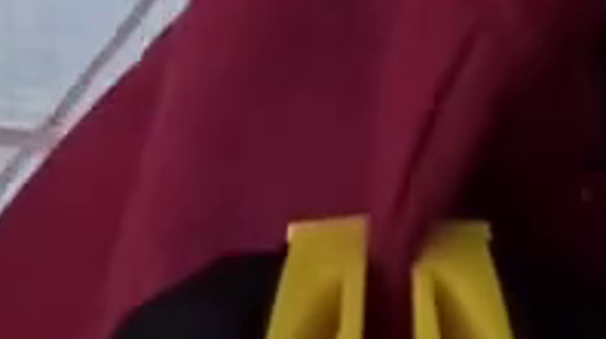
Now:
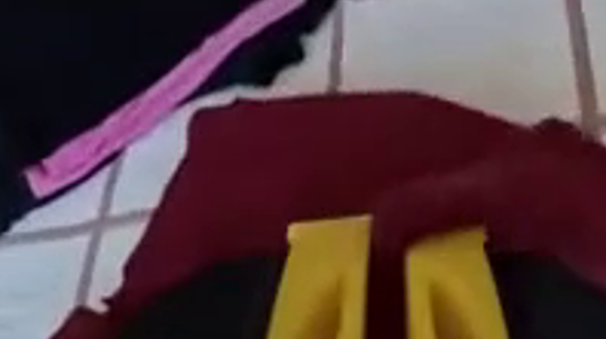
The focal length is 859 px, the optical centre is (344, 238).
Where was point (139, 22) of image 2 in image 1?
out of view
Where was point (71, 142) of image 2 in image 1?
out of view
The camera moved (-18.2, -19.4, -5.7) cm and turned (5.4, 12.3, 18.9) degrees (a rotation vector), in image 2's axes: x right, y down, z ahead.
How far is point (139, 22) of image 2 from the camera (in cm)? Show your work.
Same point in image 1: out of view, so can't triangulate
Depth ~ 67.6 cm
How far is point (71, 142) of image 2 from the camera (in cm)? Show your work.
Same point in image 1: out of view, so can't triangulate
Depth ~ 65.3 cm
